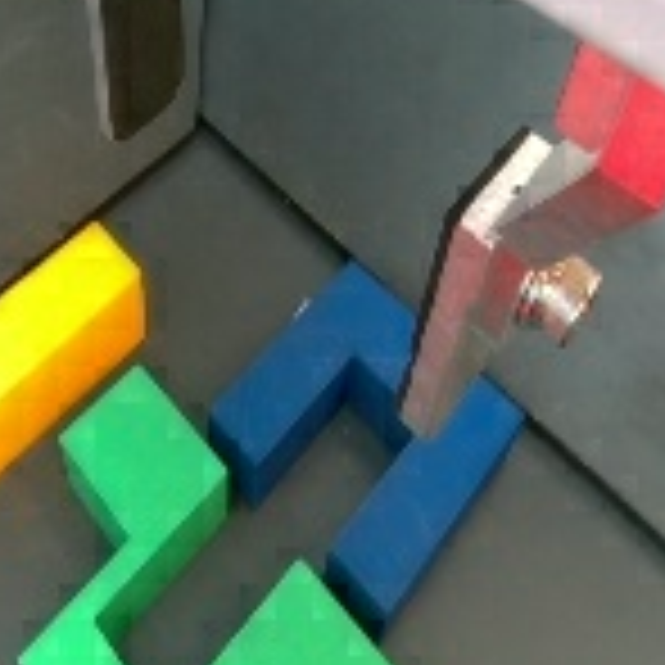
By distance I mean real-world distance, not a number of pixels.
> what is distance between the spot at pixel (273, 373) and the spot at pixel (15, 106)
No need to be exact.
179 mm
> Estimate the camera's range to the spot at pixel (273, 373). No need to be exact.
321 mm
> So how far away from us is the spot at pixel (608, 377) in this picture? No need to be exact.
346 mm
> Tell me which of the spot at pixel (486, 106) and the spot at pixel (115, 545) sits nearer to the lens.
the spot at pixel (115, 545)
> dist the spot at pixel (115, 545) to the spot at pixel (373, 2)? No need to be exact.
254 mm
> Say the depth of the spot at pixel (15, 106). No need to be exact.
359 mm
